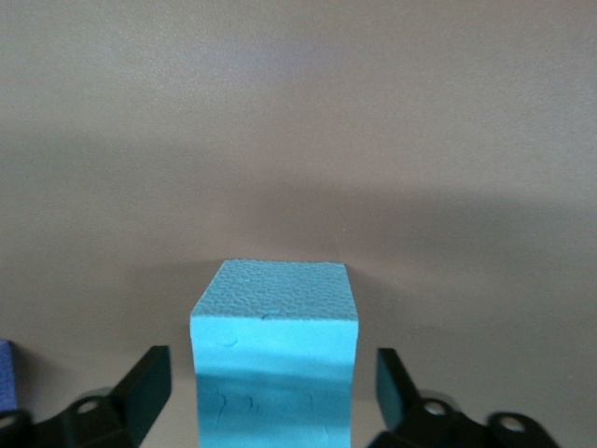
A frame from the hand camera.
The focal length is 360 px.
Operator: I need the distance between the fingertips and the light-blue block at [274, 324].
[1] 1.9 inches
[2] 6.1 inches
[3] 3.4 inches
Robot: [1] 1.9 inches
